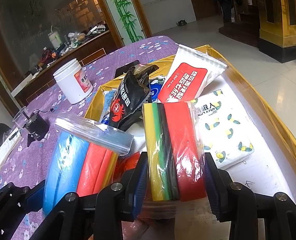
From the lens, the black snack pack seen at (131, 98) is about 16.7 centimeters away.
The depth of the spot at (71, 161) is 11.2 centimeters.
Of the red-and-white wipes pack seen at (190, 77) and the lemon-print tissue pack seen at (224, 129), the more remote from the camera is the red-and-white wipes pack.
The spot at (189, 21) and the spot at (228, 79) differ in depth, and the closer of them is the spot at (228, 79).
The spot at (57, 192) sits 10.2 centimeters from the camera.
